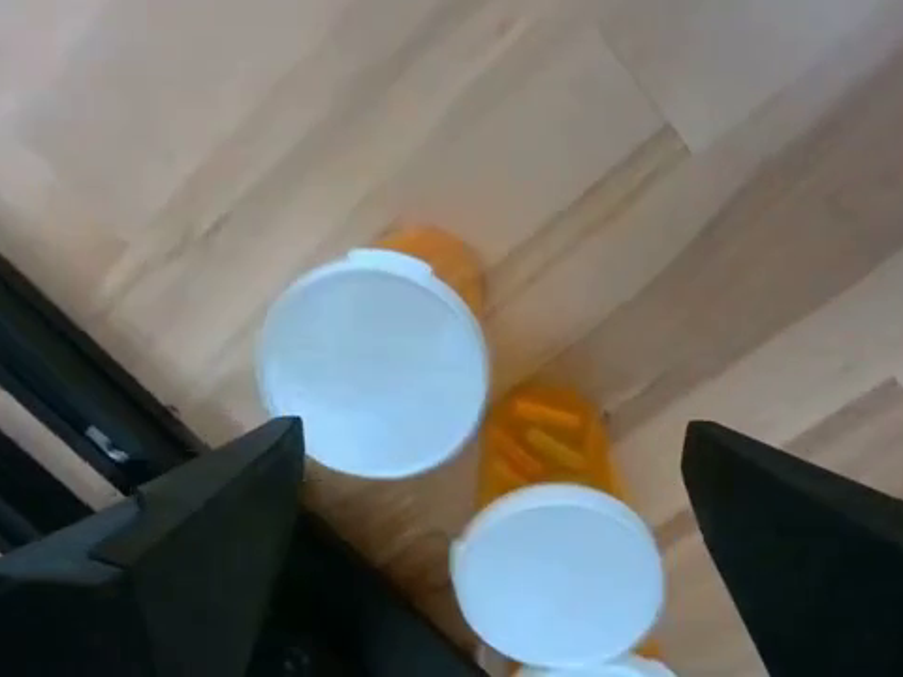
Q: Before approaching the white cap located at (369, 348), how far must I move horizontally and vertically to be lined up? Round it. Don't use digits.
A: left three centimetres / up one centimetre
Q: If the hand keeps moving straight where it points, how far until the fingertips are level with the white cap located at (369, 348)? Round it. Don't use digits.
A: three centimetres
